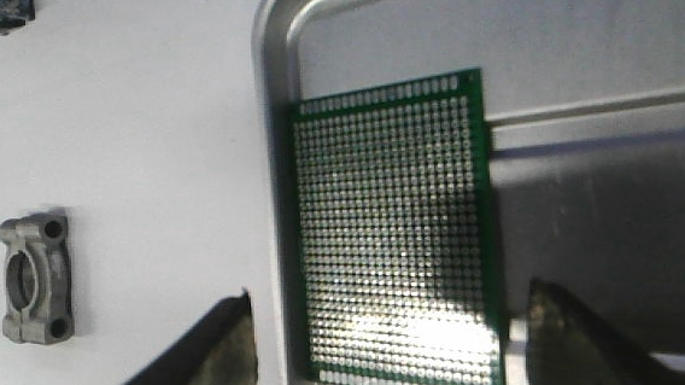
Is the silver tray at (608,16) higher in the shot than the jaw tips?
Yes
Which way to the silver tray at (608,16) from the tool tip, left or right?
Right
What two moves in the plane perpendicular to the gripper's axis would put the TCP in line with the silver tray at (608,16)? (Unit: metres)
0.043 metres to the right, then 0.058 metres up
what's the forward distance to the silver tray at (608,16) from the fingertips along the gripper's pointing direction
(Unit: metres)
0.027 metres
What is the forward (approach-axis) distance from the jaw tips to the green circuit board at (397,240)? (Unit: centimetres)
3.8 centimetres
